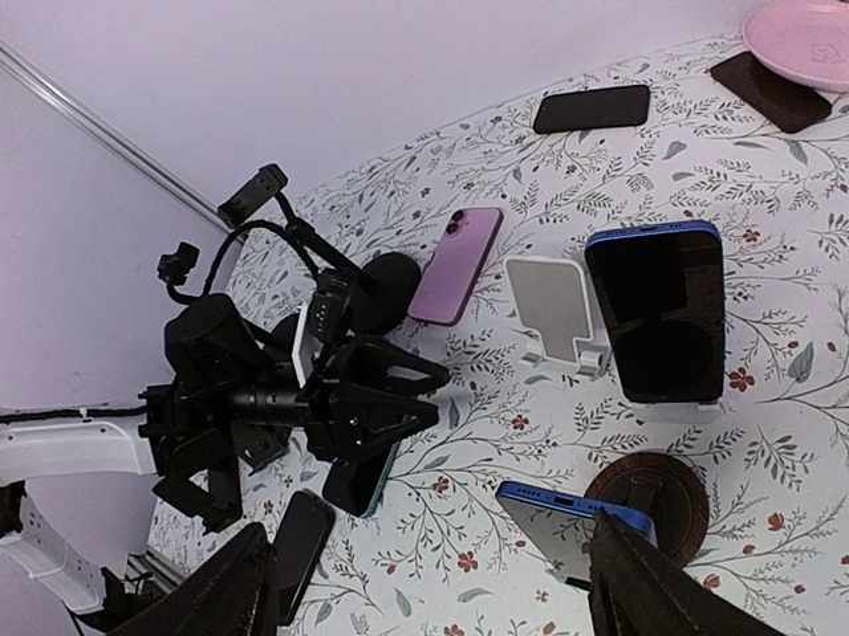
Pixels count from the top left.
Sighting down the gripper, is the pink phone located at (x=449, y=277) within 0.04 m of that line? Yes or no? No.
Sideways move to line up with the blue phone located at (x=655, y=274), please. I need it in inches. 4.5 in right.
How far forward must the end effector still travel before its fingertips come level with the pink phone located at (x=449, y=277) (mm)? 392 mm.
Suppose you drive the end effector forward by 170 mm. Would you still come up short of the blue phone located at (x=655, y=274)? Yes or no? No.
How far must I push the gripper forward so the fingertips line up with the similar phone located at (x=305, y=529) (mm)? 230 mm.
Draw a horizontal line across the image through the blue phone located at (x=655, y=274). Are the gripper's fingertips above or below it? Below.
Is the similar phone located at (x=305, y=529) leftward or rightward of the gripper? Left.
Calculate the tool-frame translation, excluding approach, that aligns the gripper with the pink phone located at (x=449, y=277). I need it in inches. 1.0 in right, 3.2 in down.
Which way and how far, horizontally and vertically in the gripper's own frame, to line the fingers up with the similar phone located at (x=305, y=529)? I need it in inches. 5.0 in left, 11.8 in down.
